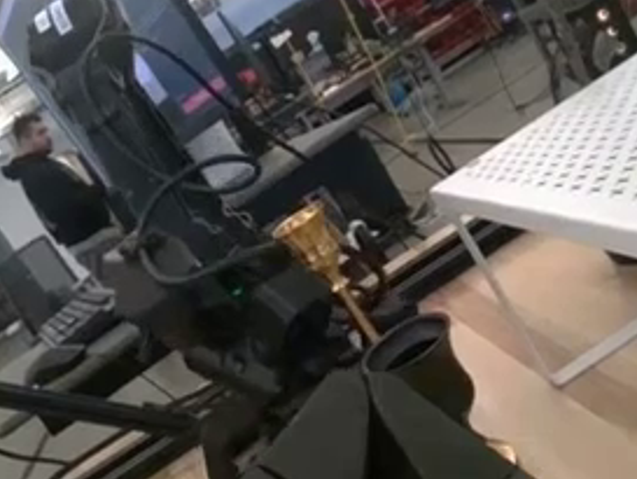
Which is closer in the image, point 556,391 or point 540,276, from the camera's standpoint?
point 556,391

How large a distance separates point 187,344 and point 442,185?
0.628ft

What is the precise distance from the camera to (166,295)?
466 mm

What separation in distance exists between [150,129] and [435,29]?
4.365 metres

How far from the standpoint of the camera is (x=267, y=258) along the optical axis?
0.481m

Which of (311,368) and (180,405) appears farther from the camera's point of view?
(180,405)

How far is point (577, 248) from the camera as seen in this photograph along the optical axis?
0.688 m

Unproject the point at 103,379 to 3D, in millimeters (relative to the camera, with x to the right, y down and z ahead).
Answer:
(-320, 209, 1116)

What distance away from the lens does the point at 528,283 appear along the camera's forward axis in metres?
0.678

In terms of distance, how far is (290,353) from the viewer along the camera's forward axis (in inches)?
18.21

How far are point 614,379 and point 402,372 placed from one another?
287 millimetres

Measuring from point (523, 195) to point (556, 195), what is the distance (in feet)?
0.090

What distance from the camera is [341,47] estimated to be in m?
4.568

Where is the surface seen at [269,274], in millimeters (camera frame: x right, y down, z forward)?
(-31, 22, 477)

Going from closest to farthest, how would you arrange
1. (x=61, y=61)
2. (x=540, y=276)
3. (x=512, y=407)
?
(x=512, y=407) < (x=61, y=61) < (x=540, y=276)

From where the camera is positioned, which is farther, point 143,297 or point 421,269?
point 421,269

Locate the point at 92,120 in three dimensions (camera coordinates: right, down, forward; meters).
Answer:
(-0.172, -0.090, 0.577)

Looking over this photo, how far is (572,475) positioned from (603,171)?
0.585 feet

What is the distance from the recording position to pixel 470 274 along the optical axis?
776mm

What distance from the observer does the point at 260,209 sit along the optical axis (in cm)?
128.0

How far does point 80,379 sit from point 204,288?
2.327 ft

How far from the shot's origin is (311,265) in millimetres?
485

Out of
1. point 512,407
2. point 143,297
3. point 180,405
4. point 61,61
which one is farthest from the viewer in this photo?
point 180,405
